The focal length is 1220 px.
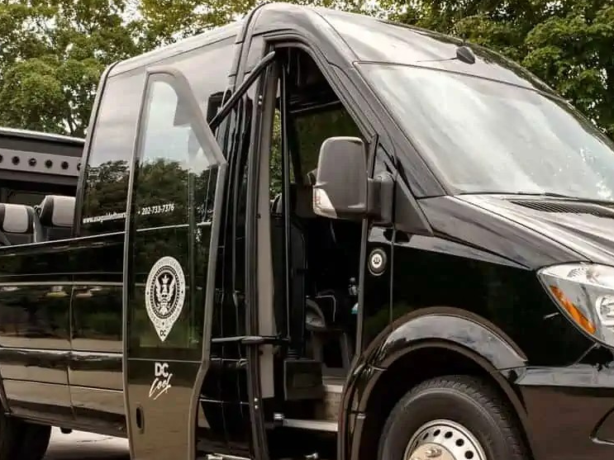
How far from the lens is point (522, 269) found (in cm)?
505

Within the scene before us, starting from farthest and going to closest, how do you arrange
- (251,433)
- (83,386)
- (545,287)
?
(83,386) > (251,433) > (545,287)

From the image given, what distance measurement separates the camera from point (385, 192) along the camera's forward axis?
18.6 ft

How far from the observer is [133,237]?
24.2 ft

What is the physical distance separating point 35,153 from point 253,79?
4858 millimetres

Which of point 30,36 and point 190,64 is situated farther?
point 30,36

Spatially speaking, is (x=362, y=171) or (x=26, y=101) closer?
(x=362, y=171)

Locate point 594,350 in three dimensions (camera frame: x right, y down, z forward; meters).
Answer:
(1.14, 0.48, 4.86)

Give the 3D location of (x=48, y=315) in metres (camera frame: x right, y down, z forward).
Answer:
(-1.77, 0.58, 8.35)

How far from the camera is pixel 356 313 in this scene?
6.39 m

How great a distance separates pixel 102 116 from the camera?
808cm

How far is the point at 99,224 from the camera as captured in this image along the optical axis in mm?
7827

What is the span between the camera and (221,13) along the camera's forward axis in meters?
33.2

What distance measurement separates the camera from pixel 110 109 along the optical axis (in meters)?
8.01

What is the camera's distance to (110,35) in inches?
1548

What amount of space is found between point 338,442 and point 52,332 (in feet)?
10.1

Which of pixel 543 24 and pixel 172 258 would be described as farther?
pixel 543 24

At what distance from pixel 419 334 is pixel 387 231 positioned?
0.56 meters

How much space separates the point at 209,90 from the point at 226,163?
1.88 ft

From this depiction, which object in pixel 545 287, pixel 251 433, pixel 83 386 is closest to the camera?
pixel 545 287

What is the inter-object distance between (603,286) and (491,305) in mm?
493

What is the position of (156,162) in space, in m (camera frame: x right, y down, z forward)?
(-0.90, -0.41, 7.31)

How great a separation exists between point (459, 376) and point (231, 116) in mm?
2198
